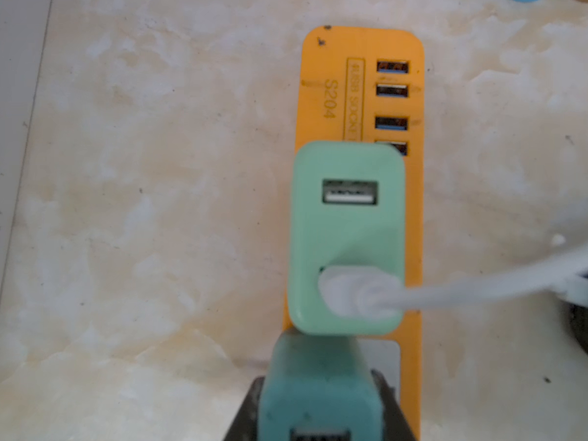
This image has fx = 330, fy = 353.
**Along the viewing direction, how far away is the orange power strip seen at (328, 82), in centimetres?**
It's 12.7 centimetres away.

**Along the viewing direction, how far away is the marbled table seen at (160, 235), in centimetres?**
It's 15.2 centimetres away.

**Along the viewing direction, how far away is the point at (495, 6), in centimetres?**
It's 16.2 centimetres away.

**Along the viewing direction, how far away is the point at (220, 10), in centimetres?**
It's 16.7 centimetres away.

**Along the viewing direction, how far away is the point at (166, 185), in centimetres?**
It's 15.5 centimetres away.

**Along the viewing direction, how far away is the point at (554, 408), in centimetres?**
It's 13.6 centimetres away.

